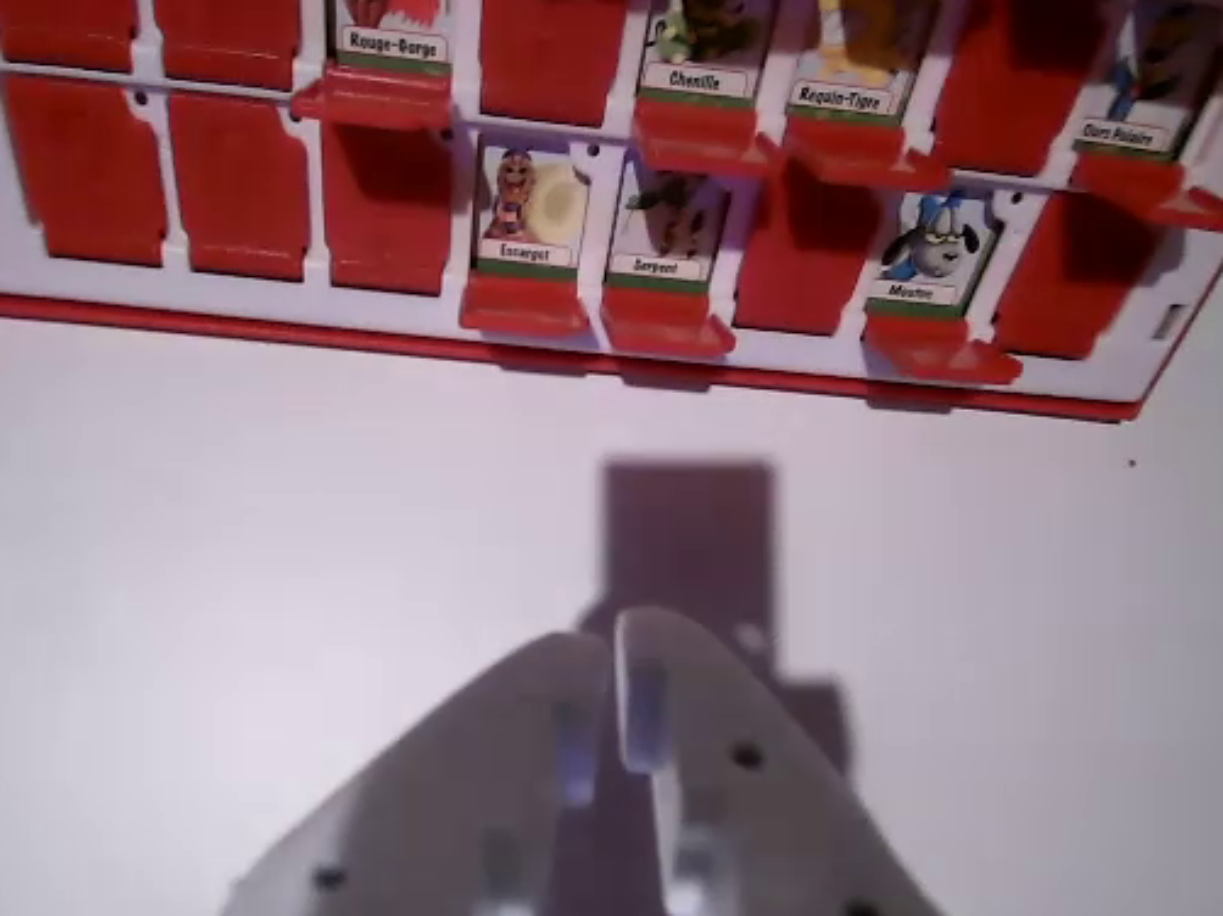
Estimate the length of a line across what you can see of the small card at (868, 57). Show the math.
True span ≈ 2.4 cm
Endpoints: (806, 51), (919, 63)
Span in pixels = √((919 − 806)² + (63 − 51)²) = 114 px
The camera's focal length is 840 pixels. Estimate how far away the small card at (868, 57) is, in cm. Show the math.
Depth = focal length × true span / span in pixels = 840 × 2.4 / 114 = 17.7 cm
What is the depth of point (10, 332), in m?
0.212
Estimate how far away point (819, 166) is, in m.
0.165
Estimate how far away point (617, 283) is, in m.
0.204
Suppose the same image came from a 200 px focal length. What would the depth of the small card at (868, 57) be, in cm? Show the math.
Depth = focal length × true span / span in pixels = 200 × 2.4 / 114 = 4.2 cm
